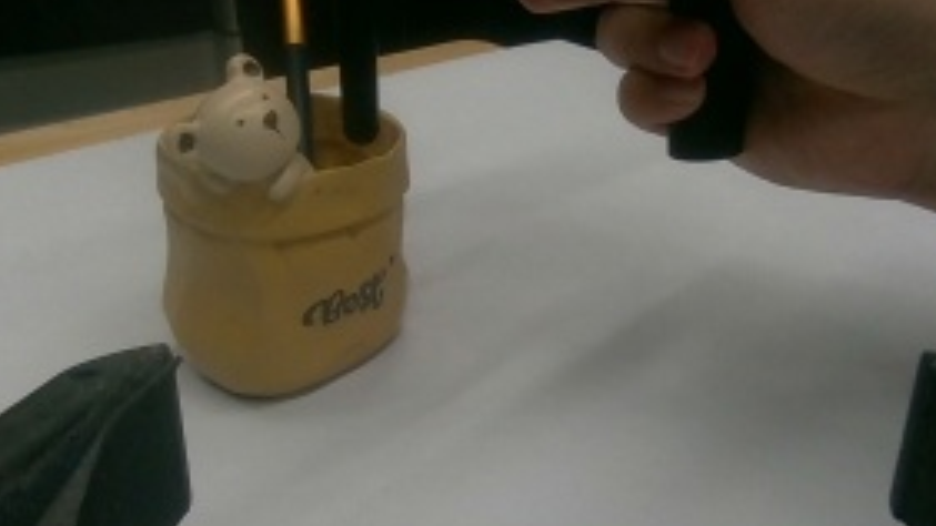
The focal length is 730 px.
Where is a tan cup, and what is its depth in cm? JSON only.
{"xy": [288, 271], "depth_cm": 21.4}
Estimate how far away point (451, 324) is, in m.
0.285
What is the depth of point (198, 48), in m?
1.733
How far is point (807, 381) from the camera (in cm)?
27.2
